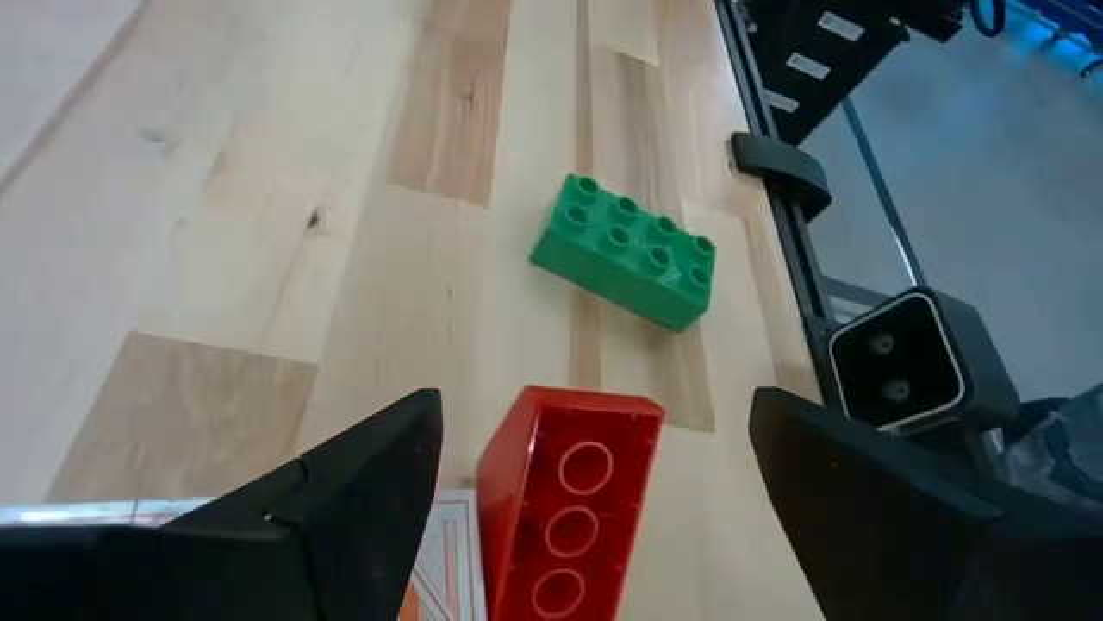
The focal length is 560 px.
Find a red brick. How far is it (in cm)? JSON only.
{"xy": [567, 502], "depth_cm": 12.7}
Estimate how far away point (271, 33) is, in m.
0.214
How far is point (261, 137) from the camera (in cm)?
18.8
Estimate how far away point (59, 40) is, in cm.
17.8
